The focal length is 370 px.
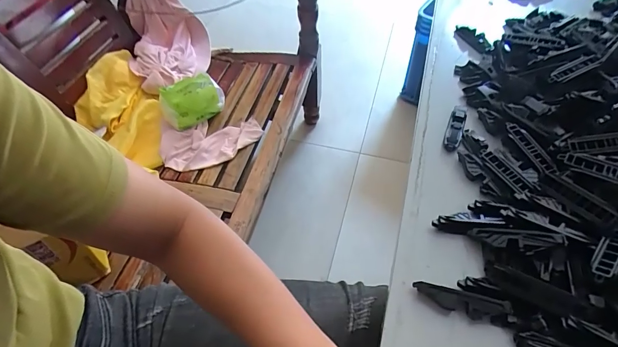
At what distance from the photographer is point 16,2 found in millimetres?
1044

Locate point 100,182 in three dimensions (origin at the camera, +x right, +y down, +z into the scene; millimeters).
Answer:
(-145, 6, 256)

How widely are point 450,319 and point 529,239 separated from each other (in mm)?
100

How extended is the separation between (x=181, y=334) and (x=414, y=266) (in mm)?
274

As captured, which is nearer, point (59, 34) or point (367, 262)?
point (367, 262)

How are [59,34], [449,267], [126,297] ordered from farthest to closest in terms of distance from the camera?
[59,34]
[126,297]
[449,267]

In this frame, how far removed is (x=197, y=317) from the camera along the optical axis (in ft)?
1.422

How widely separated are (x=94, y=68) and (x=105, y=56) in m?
0.040

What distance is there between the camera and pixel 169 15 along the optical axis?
113.5 centimetres

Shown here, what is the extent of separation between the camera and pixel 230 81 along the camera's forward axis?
1.058 m

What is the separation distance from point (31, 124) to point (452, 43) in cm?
57.4

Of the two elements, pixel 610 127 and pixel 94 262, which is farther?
pixel 94 262

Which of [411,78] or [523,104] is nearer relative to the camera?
[523,104]

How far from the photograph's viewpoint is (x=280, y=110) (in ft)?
2.976

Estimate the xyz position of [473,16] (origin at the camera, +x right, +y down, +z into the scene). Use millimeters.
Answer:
(283, -270, 636)

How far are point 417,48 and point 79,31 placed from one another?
993 mm

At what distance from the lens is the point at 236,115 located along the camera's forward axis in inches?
36.33

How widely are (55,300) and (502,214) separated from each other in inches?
17.42

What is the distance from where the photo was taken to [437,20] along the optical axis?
2.286 ft

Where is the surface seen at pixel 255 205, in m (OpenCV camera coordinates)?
(-0.109, 0.065, 0.751)

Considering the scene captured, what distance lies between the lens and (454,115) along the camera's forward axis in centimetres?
47.3

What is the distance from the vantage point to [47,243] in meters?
0.547

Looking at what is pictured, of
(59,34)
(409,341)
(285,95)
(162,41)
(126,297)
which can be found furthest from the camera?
(162,41)
